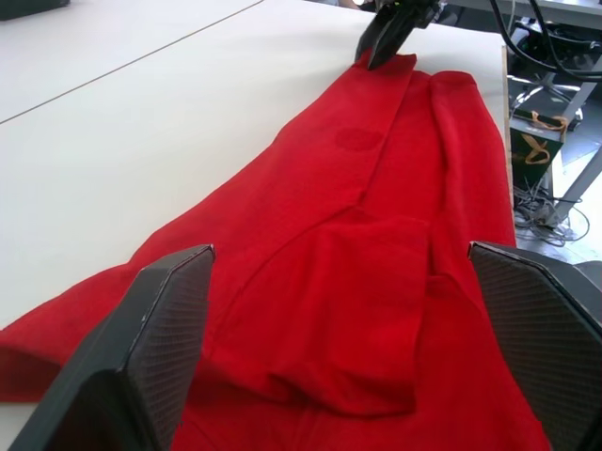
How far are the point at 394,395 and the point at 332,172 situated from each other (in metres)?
0.153

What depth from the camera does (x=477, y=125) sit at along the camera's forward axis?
0.295 m

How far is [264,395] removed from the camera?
13.7 centimetres

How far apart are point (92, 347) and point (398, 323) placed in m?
0.131

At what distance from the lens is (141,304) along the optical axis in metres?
0.066

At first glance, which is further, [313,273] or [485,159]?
[485,159]

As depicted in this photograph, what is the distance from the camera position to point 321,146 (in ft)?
0.906

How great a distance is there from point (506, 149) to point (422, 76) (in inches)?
5.82

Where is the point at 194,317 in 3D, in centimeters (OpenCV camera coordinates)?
(-2.4, 2.1, 8.4)

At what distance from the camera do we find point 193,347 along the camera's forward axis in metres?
0.082

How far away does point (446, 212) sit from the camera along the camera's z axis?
0.212 metres

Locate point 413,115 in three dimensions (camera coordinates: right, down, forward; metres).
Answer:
(0.103, -0.101, 0.336)

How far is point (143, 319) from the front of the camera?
2.44 inches

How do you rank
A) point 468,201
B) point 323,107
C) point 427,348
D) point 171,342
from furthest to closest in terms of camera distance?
point 323,107 → point 468,201 → point 427,348 → point 171,342

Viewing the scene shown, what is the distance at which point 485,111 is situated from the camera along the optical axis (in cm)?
33.2

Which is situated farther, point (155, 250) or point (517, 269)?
point (155, 250)

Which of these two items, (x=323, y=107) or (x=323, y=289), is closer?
(x=323, y=289)

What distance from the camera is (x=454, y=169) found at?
0.251 metres

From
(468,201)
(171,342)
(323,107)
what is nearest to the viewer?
(171,342)

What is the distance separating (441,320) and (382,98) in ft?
0.805

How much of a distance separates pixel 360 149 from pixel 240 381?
193 millimetres

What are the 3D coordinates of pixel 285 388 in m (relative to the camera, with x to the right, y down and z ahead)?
(-0.006, 0.063, 0.142)

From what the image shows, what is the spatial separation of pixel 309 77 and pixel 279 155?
0.581 feet
